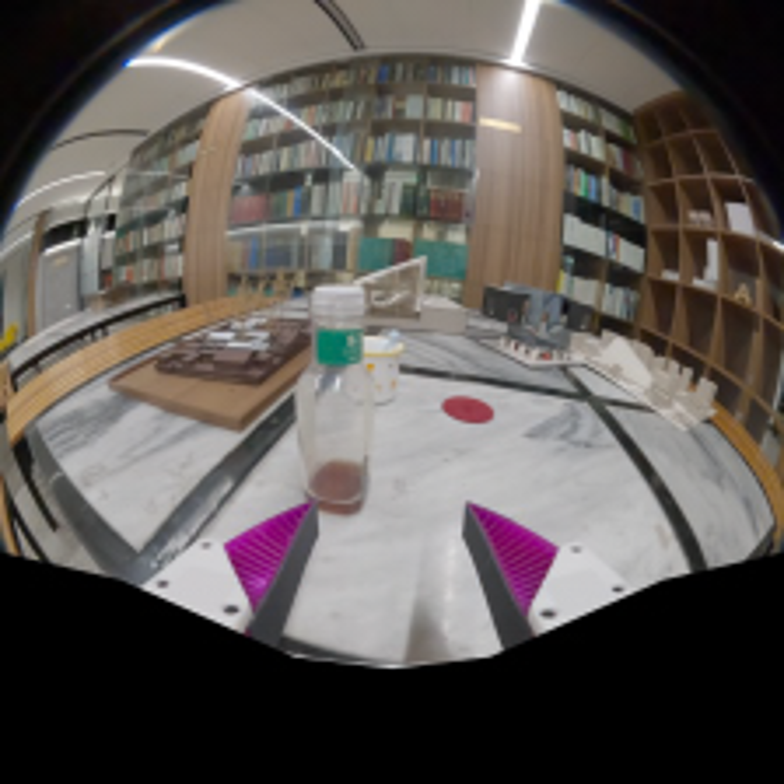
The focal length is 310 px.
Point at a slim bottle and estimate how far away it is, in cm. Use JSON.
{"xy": [337, 393], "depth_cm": 23.3}
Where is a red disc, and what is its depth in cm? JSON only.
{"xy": [463, 411], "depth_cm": 50.4}
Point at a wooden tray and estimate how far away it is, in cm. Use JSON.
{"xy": [232, 407], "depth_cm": 40.9}
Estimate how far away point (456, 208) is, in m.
2.043
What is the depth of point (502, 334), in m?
1.089
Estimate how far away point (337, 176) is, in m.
2.071
